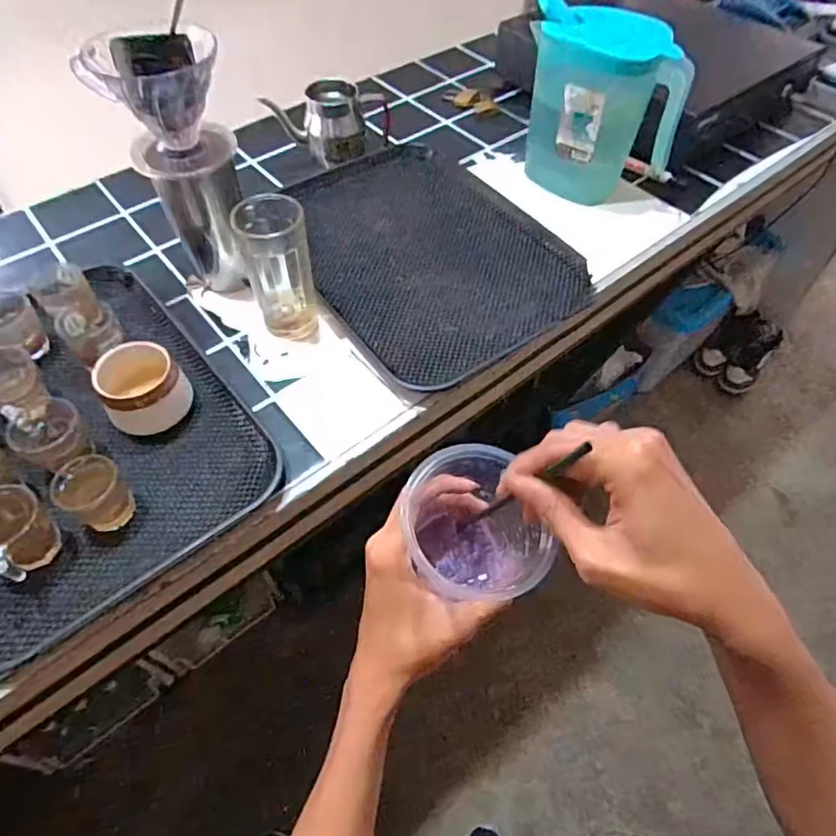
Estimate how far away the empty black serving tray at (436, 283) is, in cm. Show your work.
Edge pixels: (375, 152), (503, 358)
Real span: about 30.0 cm
Apparent span = sqrt((503 - 375)^2 + (358 - 152)^2) = 243 px
Focal length: about 560 px
Distance from the camera = focal length * real span / apparent span = 560 * 30.0 / 243 = 69.1 cm
